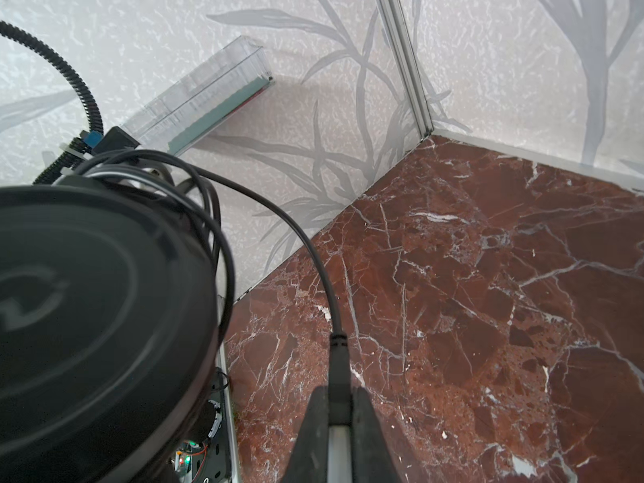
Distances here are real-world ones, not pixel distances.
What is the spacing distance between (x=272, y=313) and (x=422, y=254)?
1.126 feet

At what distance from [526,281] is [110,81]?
2.465 ft

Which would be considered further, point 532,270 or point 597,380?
point 532,270

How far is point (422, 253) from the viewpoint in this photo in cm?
49.6

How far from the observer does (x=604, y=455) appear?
0.803 feet

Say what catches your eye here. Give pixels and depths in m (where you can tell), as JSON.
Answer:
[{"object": "plug", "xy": [339, 363], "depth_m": 0.093}, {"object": "big round earcup", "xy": [65, 312]}]

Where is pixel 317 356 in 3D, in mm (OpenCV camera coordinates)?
(-7, 191, 483)

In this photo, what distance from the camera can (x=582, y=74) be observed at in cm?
37.7

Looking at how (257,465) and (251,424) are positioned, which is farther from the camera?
(251,424)

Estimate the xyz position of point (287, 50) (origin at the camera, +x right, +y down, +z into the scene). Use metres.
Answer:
(-0.070, -0.375, 0.580)

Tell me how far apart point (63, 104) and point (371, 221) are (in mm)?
604

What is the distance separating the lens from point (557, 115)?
0.442 meters

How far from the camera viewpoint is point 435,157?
2.103 ft

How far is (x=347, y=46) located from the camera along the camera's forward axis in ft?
2.018

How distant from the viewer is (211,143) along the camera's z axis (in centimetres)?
60.7

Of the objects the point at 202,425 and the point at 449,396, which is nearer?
the point at 449,396

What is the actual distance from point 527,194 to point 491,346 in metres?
0.265

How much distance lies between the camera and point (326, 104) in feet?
2.145
